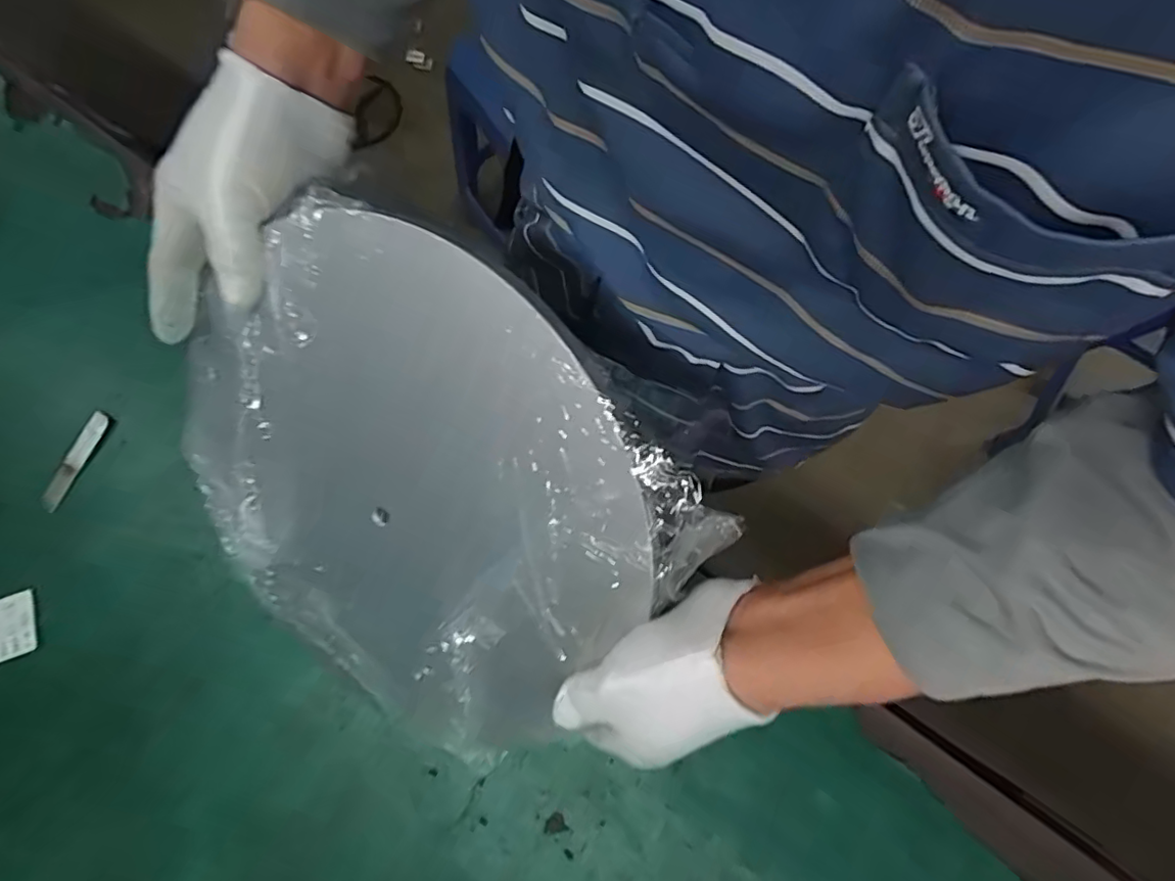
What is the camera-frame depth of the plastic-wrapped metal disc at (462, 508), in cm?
34.5
